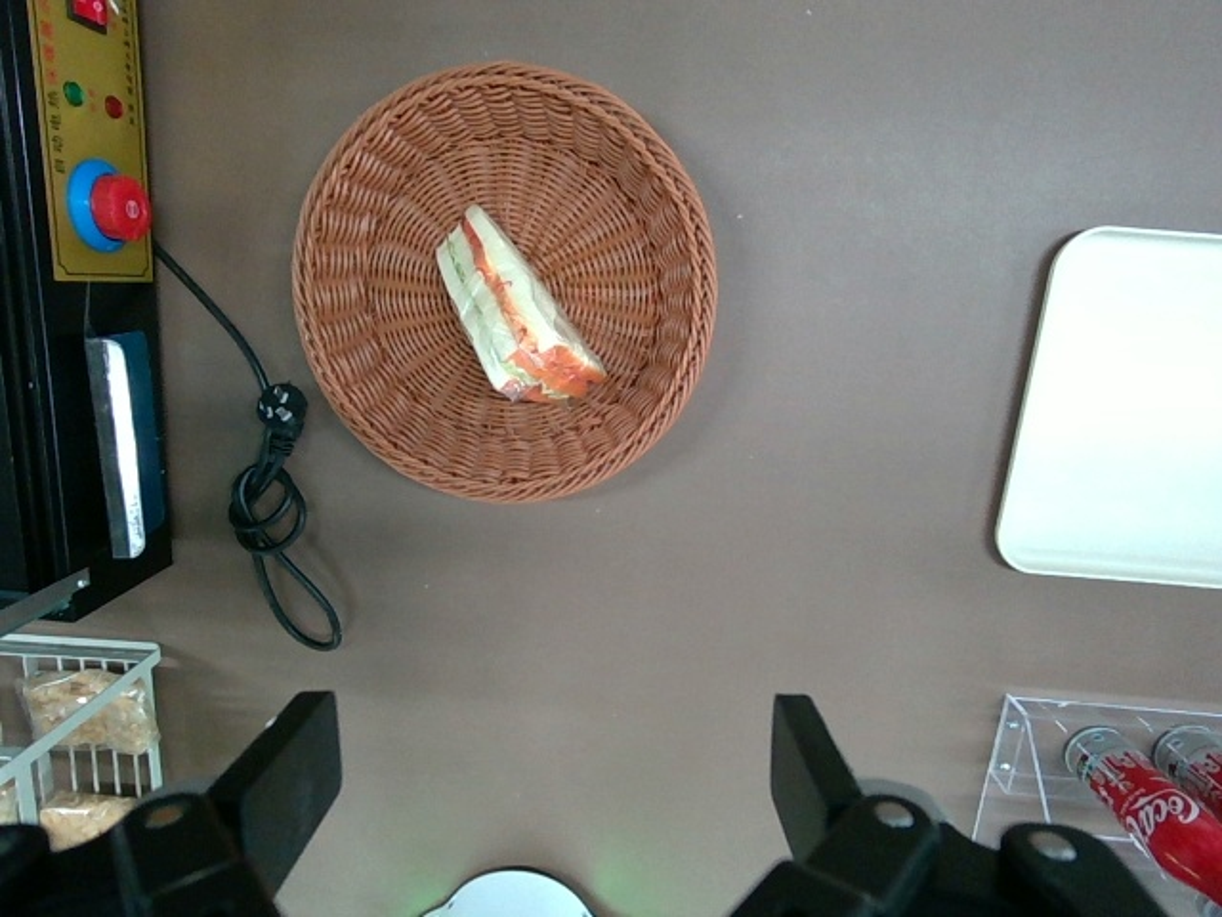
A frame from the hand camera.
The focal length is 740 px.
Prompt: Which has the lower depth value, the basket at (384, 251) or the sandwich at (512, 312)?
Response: The sandwich.

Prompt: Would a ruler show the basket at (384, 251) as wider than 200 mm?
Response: Yes.

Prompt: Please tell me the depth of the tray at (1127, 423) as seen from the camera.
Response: Around 561 mm.

